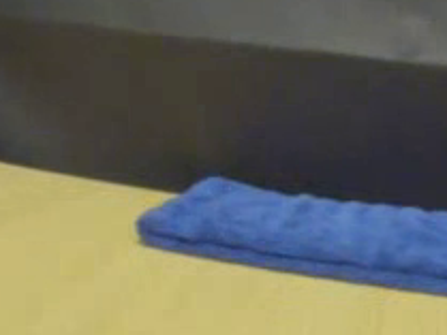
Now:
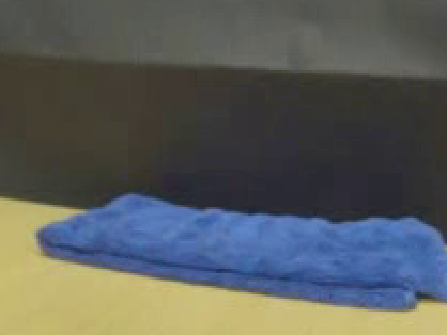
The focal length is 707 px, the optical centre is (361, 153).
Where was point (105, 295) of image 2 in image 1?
[231, 291]
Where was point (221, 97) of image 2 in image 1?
[316, 82]
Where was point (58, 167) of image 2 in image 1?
[125, 144]
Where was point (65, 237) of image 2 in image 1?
[168, 226]
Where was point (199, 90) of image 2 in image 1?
[294, 74]
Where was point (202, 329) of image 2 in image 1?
[349, 325]
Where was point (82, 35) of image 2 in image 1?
[165, 9]
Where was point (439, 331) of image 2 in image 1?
out of view
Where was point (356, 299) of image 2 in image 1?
out of view
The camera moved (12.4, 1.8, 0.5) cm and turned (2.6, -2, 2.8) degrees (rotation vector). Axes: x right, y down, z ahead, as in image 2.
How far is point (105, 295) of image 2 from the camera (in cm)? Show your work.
In image 1: (231, 291)
Lens distortion: too large to triangulate
Depth ≈ 51.0 cm
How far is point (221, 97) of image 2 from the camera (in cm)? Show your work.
In image 1: (316, 82)
Lens distortion: too large to triangulate
Depth ≈ 73.5 cm
